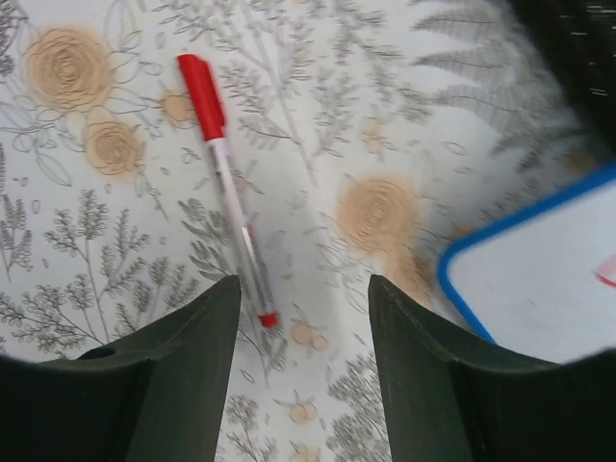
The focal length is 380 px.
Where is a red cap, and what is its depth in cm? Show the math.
Location: (195, 69)
Endpoints: (189, 54), (219, 137)
Span in pixels = sqrt((219 - 189)**2 + (137 - 54)**2) = 88 px
Real span ~ 4.2 cm
Distance from the camera = focal length * real span / span in pixels = 380 * 4.2 / 88 = 18.1 cm
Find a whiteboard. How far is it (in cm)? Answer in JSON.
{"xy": [529, 279], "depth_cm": 17.3}
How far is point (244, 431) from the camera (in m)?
0.214
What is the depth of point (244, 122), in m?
0.195
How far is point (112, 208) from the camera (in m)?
0.193
